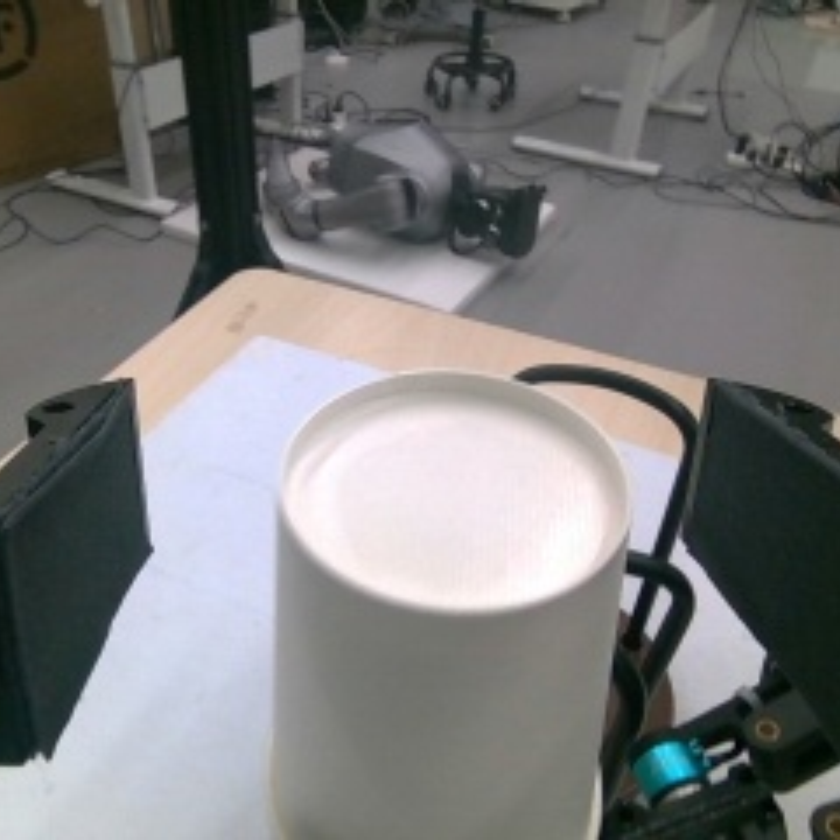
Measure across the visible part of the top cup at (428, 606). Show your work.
Actual span: about 5.7 cm
Opposite edges: (278, 603), (618, 612)
Span in the image = sqrt((618 - 278)^2 + (612 - 603)^2) = 340 px
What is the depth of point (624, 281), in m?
1.89
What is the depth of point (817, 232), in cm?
211.7
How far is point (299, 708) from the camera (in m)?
0.14
